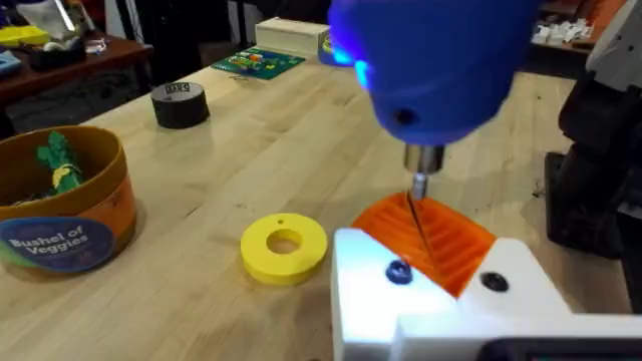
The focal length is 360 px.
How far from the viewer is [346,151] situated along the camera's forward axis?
0.55 m

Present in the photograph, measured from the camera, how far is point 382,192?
1.549 ft

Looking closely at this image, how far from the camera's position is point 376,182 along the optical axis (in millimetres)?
488

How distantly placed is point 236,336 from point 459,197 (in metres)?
0.32

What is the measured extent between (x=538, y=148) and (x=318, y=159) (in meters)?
0.34

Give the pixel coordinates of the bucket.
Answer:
[61,213]

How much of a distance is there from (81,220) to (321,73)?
2.017ft

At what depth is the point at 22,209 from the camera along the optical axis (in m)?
0.29

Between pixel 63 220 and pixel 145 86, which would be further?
pixel 145 86

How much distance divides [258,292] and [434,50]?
12.17 inches

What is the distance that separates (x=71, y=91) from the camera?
312.8cm

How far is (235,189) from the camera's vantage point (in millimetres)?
472

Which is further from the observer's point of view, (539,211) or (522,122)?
(522,122)

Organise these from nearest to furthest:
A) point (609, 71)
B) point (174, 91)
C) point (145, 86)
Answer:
point (609, 71) → point (174, 91) → point (145, 86)

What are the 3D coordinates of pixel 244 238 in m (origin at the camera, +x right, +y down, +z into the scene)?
(-0.077, 0.056, 0.379)

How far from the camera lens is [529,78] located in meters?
0.82

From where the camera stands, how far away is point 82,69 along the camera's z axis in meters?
1.17

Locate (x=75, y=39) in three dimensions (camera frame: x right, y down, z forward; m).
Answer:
(-0.794, -0.474, 1.196)
